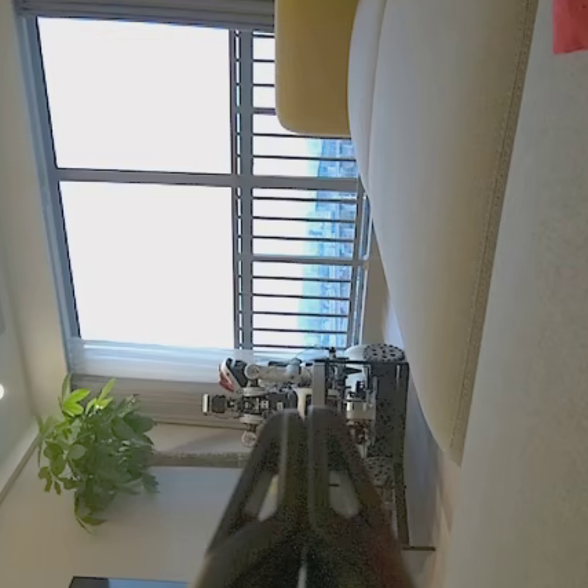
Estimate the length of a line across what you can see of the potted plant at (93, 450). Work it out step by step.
Real size ≈ 72.5 cm
Opposite edges: (51, 491), (140, 406)
Size in the image = √((140 − 51)² + (491 − 406)²) = 123 px
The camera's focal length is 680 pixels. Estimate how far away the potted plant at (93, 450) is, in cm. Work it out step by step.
Distance = focal length × real size ÷ size in the image = 680 × 72.5 ÷ 123 = 400.8 cm
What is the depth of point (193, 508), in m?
3.87
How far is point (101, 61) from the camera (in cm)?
379.2
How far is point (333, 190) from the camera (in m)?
4.12
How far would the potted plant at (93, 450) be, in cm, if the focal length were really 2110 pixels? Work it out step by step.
Distance = focal length × real size ÷ size in the image = 2110 × 72.5 ÷ 123 = 1243.7 cm
